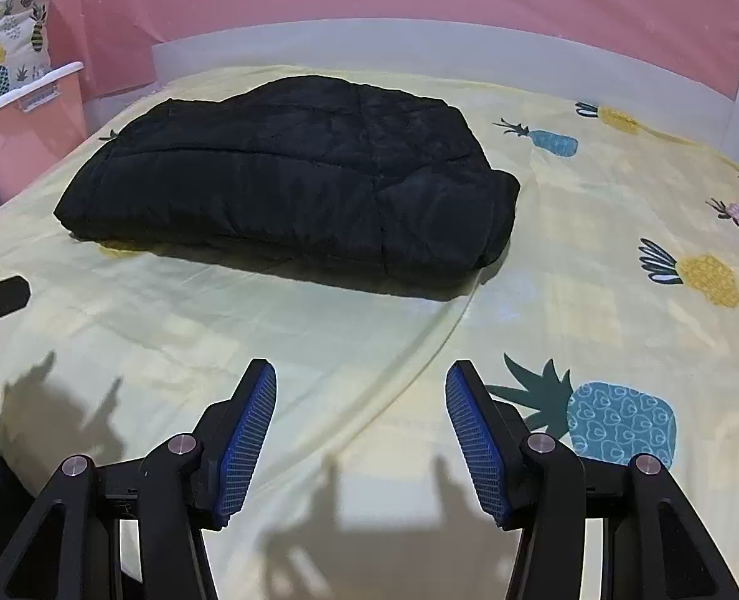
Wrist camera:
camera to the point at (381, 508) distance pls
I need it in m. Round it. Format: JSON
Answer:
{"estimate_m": 0.19}
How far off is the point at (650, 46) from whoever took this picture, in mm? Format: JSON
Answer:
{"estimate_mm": 612}
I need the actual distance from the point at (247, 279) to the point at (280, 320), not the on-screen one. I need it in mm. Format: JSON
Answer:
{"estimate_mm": 59}
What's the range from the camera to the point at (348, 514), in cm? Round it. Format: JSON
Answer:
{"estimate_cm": 18}
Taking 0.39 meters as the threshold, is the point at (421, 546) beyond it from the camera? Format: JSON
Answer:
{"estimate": false}
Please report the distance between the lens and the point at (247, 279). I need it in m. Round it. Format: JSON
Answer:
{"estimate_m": 0.32}
